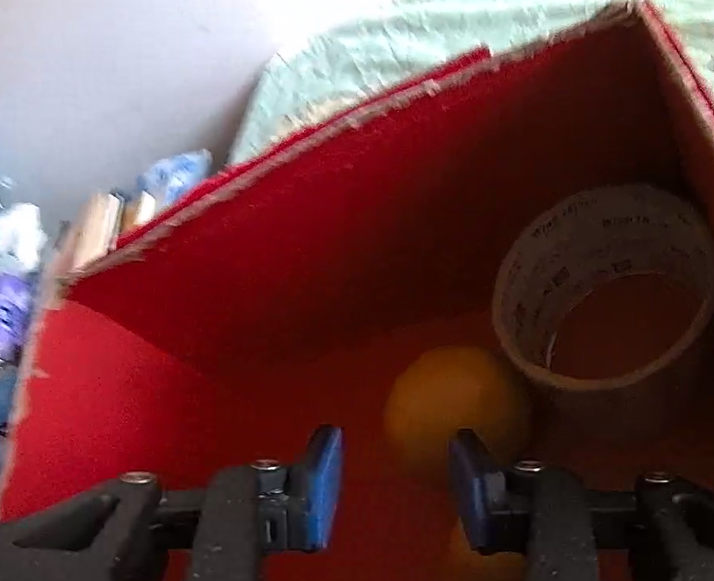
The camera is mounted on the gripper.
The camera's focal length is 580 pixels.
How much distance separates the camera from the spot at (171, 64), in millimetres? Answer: Along the camera's viewing axis, the spot at (171, 64) is 617 millimetres out.
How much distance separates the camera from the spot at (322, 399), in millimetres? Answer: Along the camera's viewing axis, the spot at (322, 399) is 318 millimetres out.
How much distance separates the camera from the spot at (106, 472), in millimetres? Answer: Along the camera's viewing axis, the spot at (106, 472) is 276 millimetres out.
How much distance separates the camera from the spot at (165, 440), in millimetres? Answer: Along the camera's viewing axis, the spot at (165, 440) is 318 millimetres out.
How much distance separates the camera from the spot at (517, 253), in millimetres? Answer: Along the camera's viewing axis, the spot at (517, 253) is 215 millimetres out.
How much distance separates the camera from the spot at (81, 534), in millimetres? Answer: Along the camera's viewing axis, the spot at (81, 534) is 73 millimetres out.
